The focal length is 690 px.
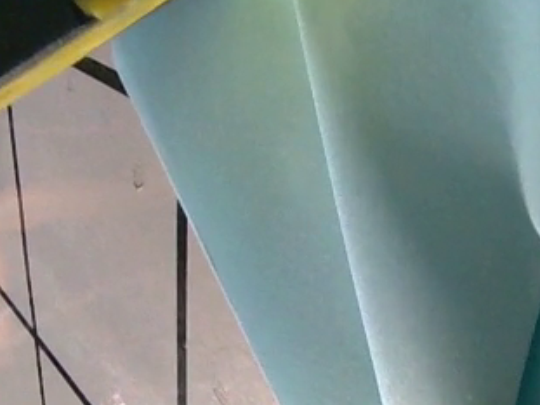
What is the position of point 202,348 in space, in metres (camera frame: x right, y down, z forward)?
(-0.013, 0.029, 0.135)

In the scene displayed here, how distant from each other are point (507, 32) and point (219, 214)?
6.3cm

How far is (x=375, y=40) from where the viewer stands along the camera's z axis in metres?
0.076

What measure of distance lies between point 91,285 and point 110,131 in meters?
0.048

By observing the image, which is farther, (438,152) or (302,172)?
(302,172)

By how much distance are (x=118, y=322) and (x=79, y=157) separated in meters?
0.040

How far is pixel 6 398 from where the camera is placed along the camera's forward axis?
29.7 cm

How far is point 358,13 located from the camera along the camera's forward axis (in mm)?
77

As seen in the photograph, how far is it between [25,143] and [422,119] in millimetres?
156

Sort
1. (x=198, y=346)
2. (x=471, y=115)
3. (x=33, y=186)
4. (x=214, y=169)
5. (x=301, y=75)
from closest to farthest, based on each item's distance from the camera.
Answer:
1. (x=471, y=115)
2. (x=301, y=75)
3. (x=214, y=169)
4. (x=198, y=346)
5. (x=33, y=186)

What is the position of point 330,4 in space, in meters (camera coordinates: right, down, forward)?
(0.007, -0.022, 0.080)

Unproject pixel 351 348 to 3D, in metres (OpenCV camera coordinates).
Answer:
(0.011, 0.020, 0.094)

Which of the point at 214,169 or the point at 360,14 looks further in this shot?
the point at 214,169

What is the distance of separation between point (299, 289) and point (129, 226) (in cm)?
6.3

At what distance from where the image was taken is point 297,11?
0.288 ft

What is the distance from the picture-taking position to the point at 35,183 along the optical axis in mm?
203

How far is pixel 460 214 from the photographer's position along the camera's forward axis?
7.1 cm

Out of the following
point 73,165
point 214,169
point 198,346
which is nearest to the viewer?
point 214,169

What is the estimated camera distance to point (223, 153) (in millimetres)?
111

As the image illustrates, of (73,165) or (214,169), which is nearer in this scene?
(214,169)

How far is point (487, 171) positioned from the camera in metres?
0.068

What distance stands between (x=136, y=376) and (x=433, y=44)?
12.3cm

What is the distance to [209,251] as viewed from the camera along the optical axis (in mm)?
120
